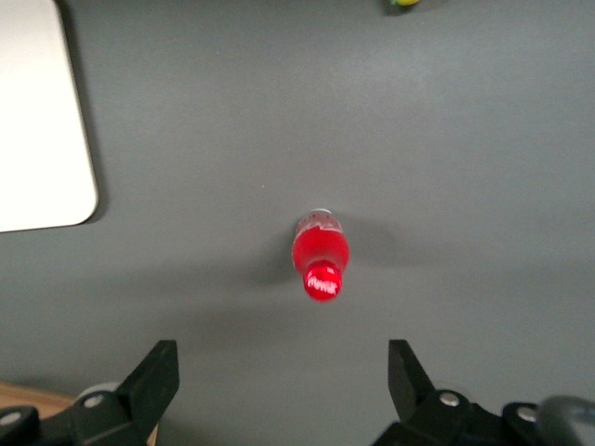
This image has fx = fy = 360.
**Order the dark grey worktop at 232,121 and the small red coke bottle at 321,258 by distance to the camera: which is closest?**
the small red coke bottle

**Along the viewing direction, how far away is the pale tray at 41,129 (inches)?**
15.5 in

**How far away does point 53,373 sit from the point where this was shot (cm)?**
45.3 cm

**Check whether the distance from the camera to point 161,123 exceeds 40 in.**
nope

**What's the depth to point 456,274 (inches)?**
16.6 in

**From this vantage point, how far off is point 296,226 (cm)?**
41.4 cm

